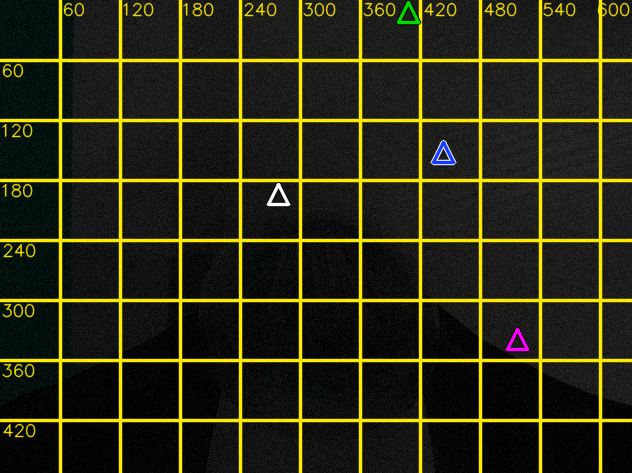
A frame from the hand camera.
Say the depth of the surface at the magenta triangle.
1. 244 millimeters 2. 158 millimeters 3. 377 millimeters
2
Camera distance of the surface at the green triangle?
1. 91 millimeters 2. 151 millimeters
2
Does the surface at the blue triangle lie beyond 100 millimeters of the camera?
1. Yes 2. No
1
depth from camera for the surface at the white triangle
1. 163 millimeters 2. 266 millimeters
1
